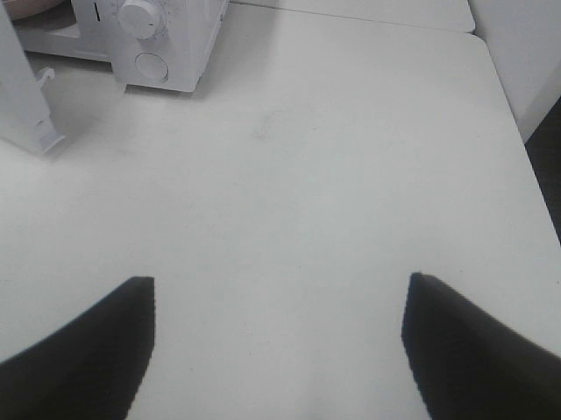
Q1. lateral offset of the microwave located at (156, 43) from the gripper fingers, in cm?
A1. 12.3 cm left

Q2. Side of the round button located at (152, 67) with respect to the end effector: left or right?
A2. left

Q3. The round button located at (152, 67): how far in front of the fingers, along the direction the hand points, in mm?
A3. 408 mm

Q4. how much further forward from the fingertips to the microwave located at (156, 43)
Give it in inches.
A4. 15.4 in

